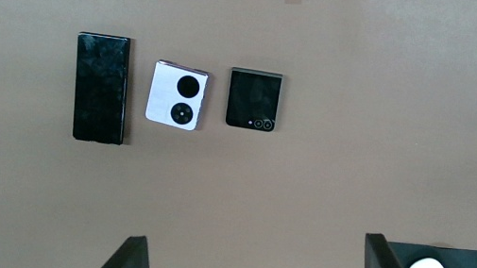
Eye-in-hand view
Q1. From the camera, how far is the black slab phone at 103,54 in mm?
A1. approximately 510 millimeters

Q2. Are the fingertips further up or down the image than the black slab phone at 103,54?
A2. down

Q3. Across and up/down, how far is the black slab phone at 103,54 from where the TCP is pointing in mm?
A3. left by 240 millimeters, up by 100 millimeters

